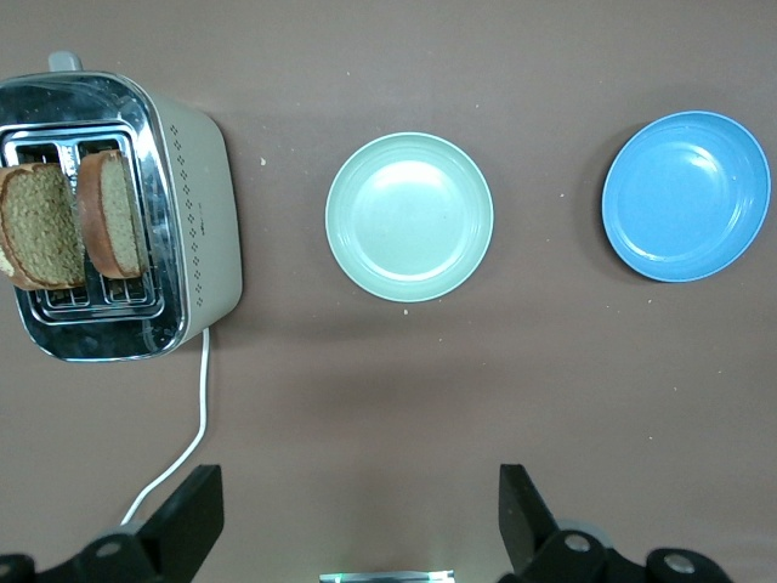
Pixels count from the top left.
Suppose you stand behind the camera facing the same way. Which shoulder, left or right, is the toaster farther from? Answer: right
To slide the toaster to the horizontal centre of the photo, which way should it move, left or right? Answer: right
